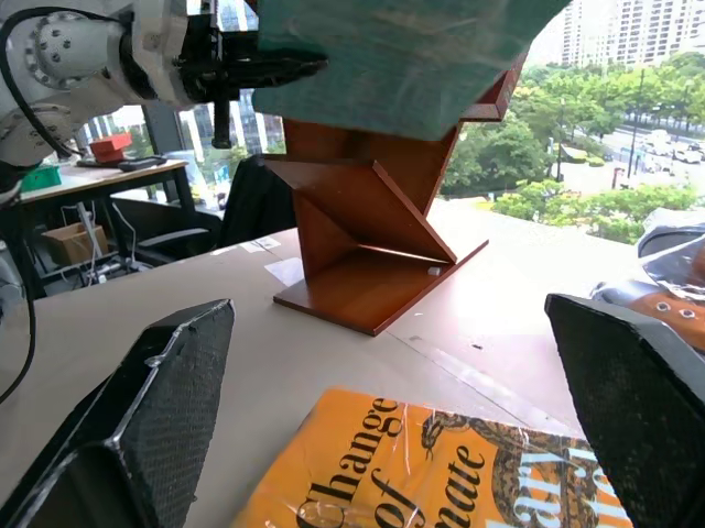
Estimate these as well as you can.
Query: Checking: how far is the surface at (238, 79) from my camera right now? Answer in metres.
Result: around 0.309 metres
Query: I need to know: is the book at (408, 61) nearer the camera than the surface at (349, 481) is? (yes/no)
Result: no
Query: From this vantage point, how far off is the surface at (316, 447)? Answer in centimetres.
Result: around 28.1 centimetres
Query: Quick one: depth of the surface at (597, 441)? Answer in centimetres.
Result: around 8.1 centimetres
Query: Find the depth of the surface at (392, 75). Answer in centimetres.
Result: around 32.1 centimetres
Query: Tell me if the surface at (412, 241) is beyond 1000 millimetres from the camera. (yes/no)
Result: no
